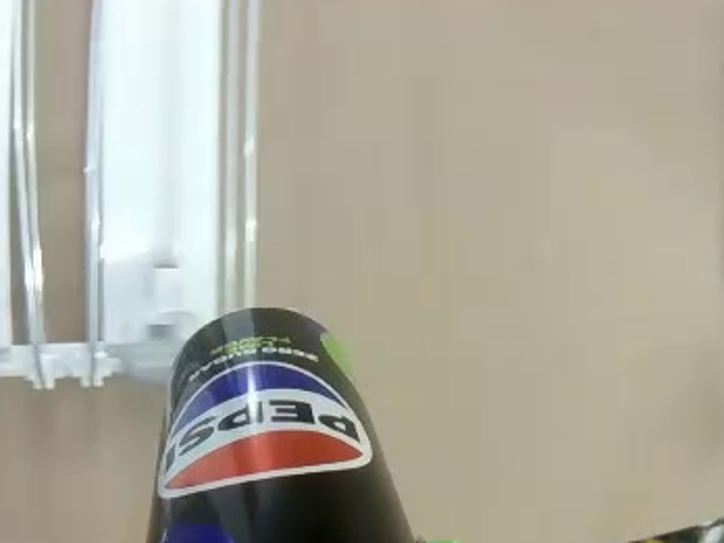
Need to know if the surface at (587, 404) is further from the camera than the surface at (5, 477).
yes
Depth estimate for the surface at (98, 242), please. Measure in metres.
0.393
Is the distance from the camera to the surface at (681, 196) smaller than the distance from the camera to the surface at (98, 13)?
no
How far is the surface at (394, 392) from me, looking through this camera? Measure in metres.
0.474
